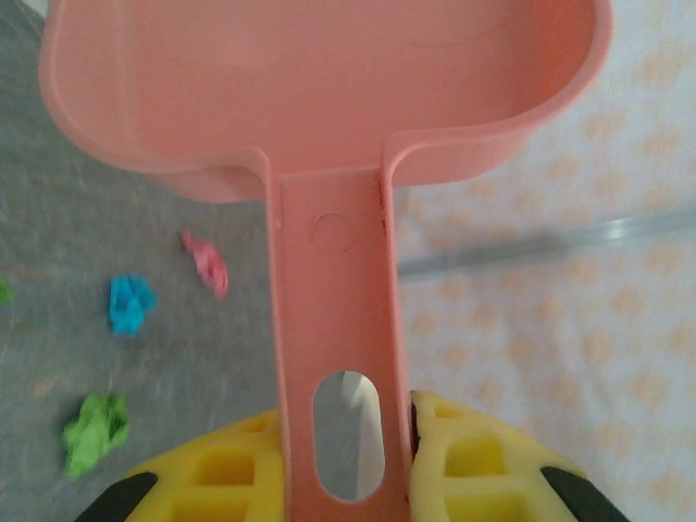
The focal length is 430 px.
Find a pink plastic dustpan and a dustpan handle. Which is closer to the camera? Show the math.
Pink plastic dustpan: pixel (342, 102), depth ≈ 12.1 cm
Dustpan handle: pixel (337, 325), depth ≈ 8.4 cm
Depths: 8.4 < 12.1
Closer to the camera: dustpan handle
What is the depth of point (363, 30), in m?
0.12
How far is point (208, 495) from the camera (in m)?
0.06
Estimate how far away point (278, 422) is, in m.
0.08
